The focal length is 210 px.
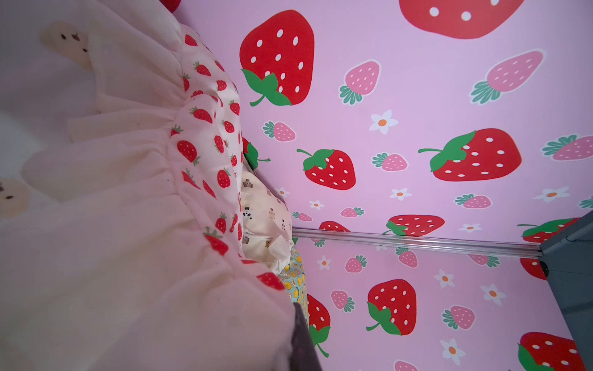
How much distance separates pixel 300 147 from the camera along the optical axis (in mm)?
620

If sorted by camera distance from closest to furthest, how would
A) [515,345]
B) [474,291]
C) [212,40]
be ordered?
1. [212,40]
2. [515,345]
3. [474,291]

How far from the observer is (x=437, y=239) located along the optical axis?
0.80m

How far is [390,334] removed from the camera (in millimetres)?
708

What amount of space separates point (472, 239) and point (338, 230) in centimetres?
48.3

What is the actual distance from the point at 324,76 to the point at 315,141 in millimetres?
171

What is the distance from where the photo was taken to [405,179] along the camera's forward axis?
61.2cm

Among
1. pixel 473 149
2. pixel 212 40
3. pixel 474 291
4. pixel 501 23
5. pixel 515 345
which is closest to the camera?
pixel 501 23

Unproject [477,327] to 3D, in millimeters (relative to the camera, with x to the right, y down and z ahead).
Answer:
(592, 401, 649)

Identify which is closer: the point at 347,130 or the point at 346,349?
the point at 347,130

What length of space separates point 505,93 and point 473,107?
46mm

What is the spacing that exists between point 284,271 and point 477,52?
55.5cm

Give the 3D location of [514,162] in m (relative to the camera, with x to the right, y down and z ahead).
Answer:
(0.525, -0.063, 0.482)

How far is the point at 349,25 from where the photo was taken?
1.200ft

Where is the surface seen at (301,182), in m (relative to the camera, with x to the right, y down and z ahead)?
(0.040, -0.030, 0.747)

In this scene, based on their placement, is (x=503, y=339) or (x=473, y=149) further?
(x=503, y=339)

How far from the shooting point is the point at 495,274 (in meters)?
0.71

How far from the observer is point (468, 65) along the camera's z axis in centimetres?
36.5

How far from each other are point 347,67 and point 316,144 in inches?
8.30

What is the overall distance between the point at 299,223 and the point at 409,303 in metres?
0.51

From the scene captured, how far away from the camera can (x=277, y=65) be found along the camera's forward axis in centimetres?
45.0

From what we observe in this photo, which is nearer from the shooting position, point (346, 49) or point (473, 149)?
point (346, 49)

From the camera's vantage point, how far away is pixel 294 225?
1012 mm
